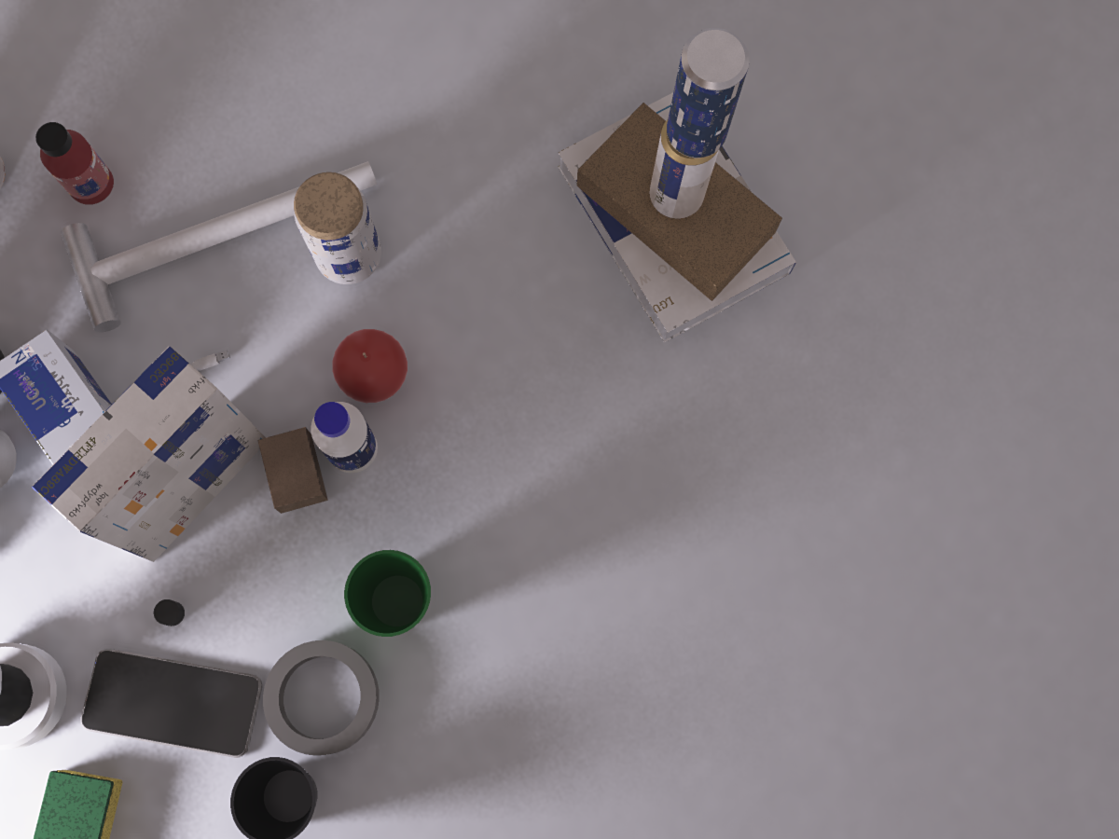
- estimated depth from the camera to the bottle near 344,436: 1.18 m.
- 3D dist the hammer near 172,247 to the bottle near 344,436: 0.30 m.
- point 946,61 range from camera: 1.40 m.
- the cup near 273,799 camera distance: 1.22 m.
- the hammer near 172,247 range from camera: 1.32 m.
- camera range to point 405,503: 1.28 m.
